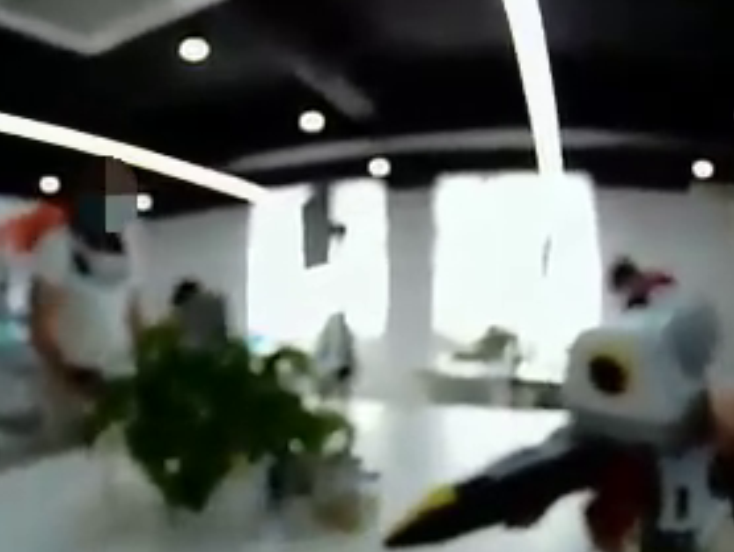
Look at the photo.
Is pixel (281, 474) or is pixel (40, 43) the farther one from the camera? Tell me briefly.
Looks like pixel (40, 43).

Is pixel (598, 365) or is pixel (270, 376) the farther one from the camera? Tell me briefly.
Looks like pixel (270, 376).

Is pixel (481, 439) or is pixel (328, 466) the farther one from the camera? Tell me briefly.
Looks like pixel (481, 439).

